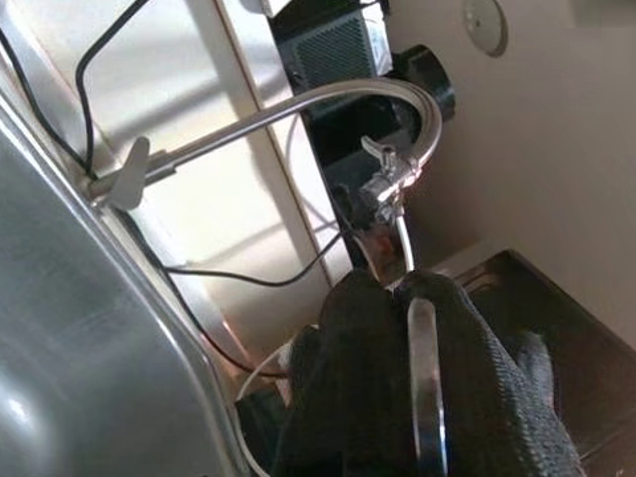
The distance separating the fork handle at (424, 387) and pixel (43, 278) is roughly 54.0 centimeters.
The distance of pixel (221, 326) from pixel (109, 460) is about 26.0 centimeters.
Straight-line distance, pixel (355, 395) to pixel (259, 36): 51.8 centimeters.
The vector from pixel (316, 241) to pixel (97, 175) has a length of 29.4 centimeters.
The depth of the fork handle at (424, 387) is 6.3 centimeters.
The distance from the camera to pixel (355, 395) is 6.4 centimeters.
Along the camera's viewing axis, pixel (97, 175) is 55.6 centimeters out.
